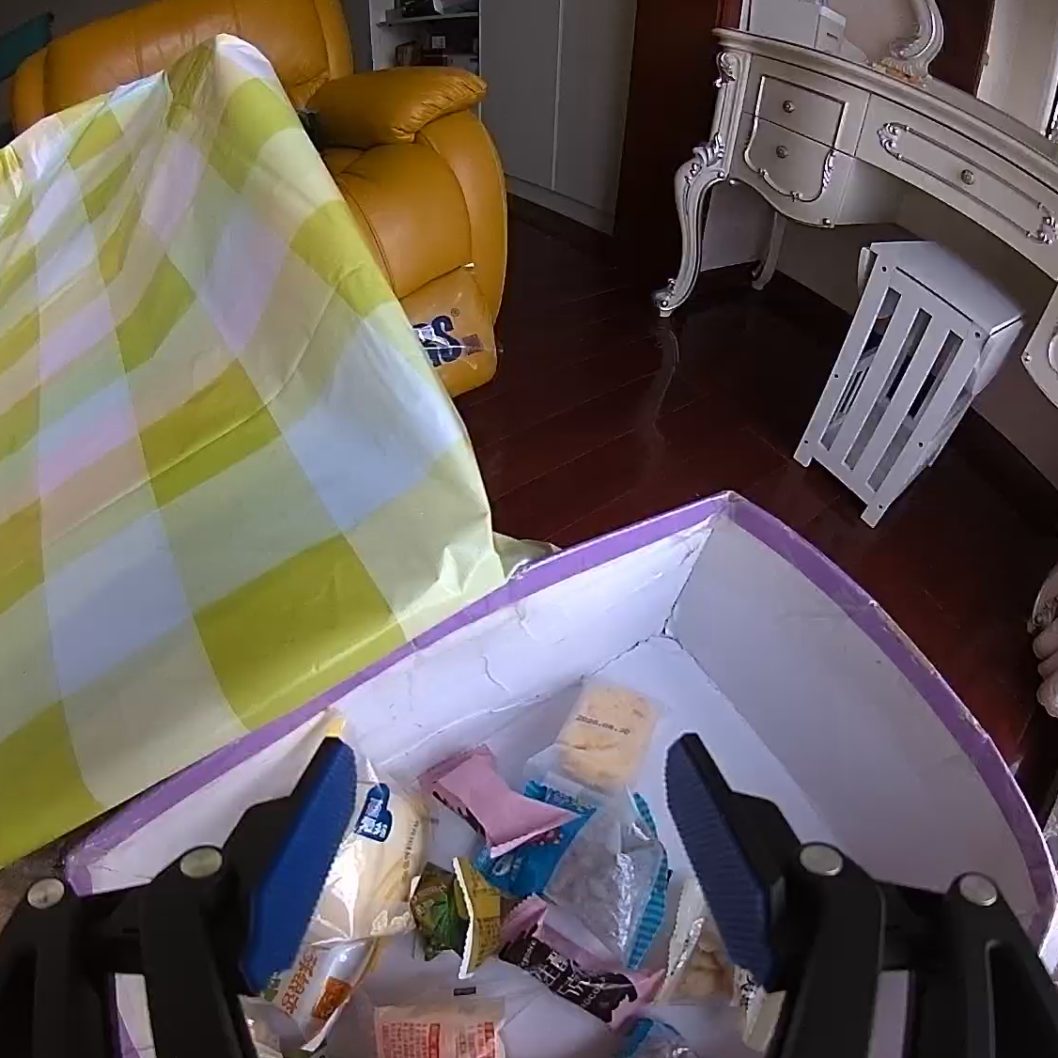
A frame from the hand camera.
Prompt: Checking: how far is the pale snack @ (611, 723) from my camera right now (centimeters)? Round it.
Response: Approximately 26 centimeters

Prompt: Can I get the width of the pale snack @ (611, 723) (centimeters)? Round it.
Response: Approximately 4 centimeters

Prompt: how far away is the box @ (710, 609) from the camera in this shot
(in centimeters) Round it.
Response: Approximately 27 centimeters

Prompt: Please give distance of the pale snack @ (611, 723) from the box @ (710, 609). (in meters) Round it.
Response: Approximately 0.08 meters

